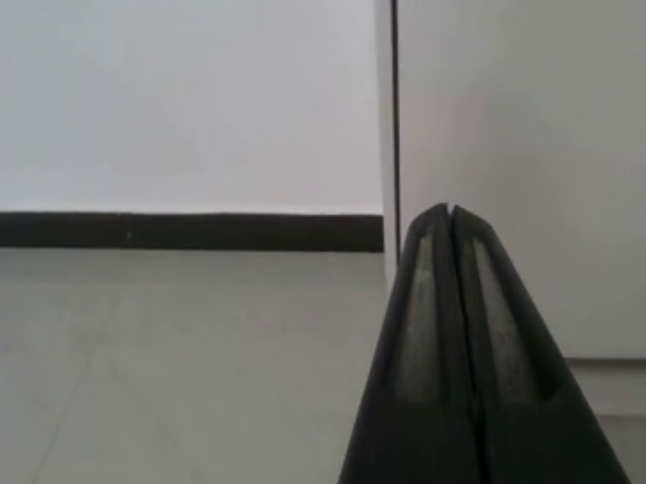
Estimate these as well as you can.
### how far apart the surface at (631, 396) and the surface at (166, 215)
approx 552 millimetres

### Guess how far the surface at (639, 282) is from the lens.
Approximately 396 millimetres.

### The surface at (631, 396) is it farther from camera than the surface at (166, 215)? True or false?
False.

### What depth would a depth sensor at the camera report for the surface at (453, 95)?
The depth is 304 millimetres.

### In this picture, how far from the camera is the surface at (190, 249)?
Close to 730 millimetres.

